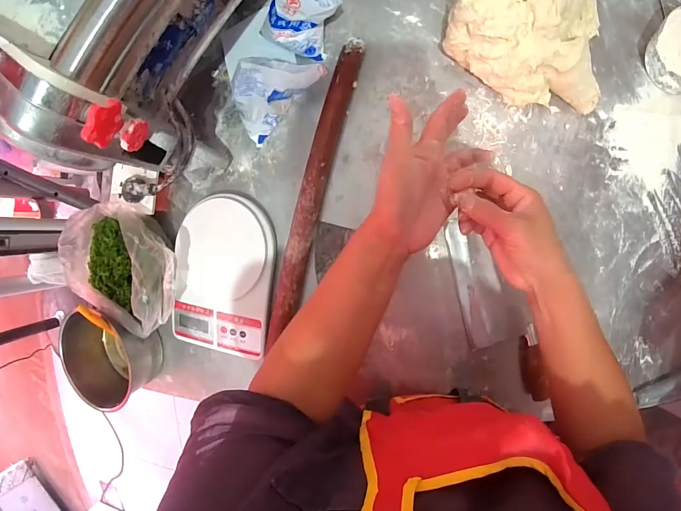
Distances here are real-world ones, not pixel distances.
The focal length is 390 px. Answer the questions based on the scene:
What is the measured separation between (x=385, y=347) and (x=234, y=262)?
0.771ft

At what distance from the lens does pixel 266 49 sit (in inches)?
20.31

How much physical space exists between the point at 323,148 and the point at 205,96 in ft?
0.729

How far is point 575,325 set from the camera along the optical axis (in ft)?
0.967

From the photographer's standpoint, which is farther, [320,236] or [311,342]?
[320,236]

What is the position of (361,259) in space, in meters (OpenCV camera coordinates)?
(0.017, 0.004, 0.321)

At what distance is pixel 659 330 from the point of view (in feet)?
1.541

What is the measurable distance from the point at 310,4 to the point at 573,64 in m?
0.349

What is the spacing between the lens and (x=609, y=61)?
0.457 metres

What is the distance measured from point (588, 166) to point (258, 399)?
1.738ft

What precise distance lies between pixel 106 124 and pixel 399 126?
226 mm

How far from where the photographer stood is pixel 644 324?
1.548ft

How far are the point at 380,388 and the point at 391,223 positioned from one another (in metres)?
0.329

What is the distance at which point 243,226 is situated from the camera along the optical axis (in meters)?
0.506

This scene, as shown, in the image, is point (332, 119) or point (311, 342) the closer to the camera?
point (311, 342)

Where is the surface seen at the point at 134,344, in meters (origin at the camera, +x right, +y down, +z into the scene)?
(-0.313, 0.134, 0.517)

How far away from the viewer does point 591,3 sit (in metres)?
0.393

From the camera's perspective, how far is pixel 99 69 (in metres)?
0.233

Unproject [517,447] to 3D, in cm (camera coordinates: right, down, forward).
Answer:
(11.3, 12.8, 21.4)

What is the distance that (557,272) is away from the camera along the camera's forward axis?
29.7 centimetres
